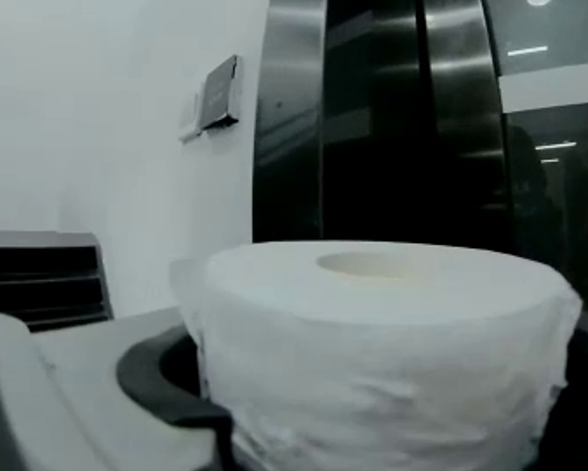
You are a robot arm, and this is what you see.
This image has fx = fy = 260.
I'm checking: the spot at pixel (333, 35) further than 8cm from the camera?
yes
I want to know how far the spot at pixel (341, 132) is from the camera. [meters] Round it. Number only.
0.17
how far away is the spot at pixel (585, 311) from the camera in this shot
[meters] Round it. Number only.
0.19
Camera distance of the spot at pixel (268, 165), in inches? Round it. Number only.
8
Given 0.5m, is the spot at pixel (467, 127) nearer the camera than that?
yes
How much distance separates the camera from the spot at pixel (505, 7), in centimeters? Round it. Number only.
19
